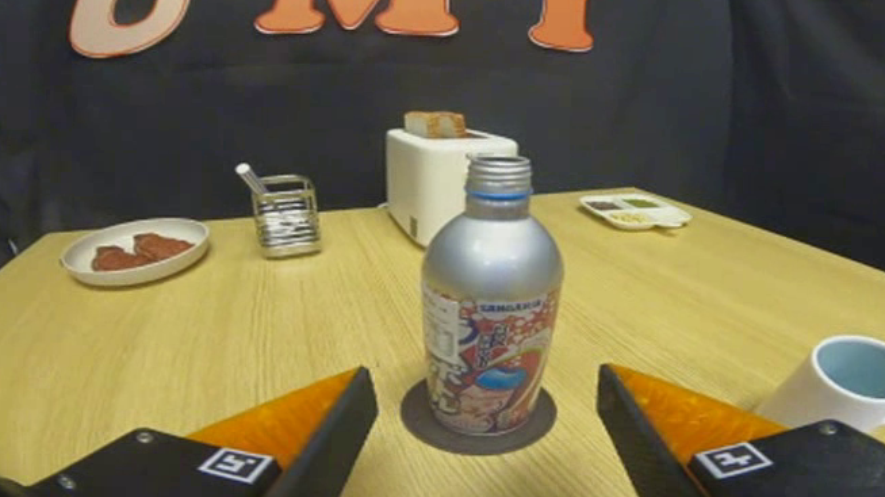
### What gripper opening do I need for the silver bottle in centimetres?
5.7 centimeters.

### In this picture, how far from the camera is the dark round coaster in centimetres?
20.0 centimeters.

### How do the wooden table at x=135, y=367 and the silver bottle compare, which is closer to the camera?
The silver bottle.

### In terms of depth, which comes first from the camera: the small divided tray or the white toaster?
The white toaster.

